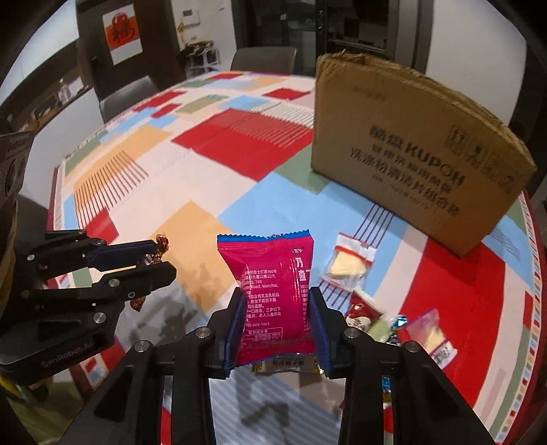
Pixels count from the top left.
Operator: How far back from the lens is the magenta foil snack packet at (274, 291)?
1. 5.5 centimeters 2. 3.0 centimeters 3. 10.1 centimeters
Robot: 3.
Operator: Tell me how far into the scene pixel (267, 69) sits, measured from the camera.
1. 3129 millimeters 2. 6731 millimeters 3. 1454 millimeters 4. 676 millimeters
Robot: 4.
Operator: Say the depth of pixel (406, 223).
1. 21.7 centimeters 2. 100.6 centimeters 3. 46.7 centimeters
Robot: 1.
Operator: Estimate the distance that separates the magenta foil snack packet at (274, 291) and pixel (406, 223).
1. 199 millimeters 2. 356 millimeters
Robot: 1.
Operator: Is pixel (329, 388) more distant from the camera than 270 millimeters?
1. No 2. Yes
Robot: 1.
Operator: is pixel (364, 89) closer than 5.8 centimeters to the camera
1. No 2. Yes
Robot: 1.
